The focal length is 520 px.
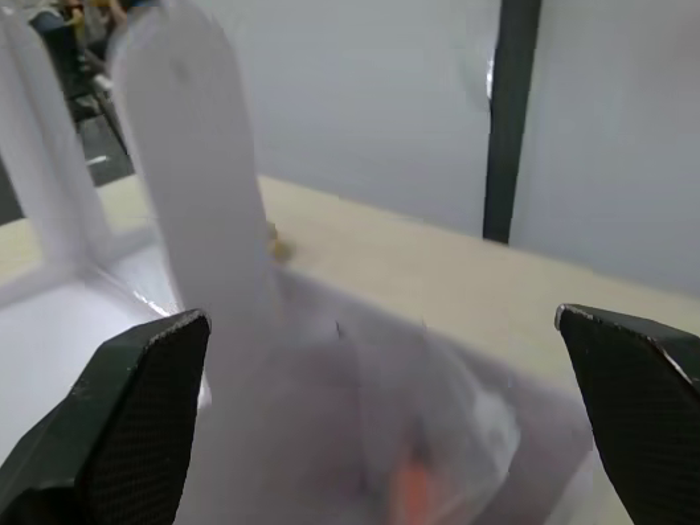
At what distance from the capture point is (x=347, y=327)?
0.209 m

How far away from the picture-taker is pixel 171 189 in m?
0.141

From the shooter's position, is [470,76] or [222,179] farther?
[470,76]

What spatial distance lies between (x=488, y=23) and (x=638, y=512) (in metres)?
0.665

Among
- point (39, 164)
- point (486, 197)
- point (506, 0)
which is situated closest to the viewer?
point (39, 164)

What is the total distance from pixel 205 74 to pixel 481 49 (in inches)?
23.76

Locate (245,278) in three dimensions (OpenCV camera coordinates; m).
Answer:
(-0.034, 0.005, 0.168)

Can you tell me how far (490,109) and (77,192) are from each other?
1.781 ft

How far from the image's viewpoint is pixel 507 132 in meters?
0.671

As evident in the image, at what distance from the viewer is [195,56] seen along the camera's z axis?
0.442 ft

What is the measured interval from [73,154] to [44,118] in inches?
0.83

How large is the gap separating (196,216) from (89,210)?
6.29 inches

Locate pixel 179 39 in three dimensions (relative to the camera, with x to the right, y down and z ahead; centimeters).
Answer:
(-4.3, -5.6, 13.0)

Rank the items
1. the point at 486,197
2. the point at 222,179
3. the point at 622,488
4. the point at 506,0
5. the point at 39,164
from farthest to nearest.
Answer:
the point at 486,197 → the point at 506,0 → the point at 39,164 → the point at 222,179 → the point at 622,488

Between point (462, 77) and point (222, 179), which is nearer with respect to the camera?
point (222, 179)

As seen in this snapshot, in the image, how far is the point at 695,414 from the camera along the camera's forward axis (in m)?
0.066

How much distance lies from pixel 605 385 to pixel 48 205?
0.271 m

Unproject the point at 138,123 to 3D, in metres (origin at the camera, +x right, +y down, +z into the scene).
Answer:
(-0.053, -0.035, 0.129)

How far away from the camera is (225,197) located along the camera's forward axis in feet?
0.507

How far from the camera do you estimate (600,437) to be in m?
0.089

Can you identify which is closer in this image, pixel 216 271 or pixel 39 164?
pixel 216 271

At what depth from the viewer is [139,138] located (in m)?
0.130

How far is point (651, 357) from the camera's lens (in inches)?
2.89
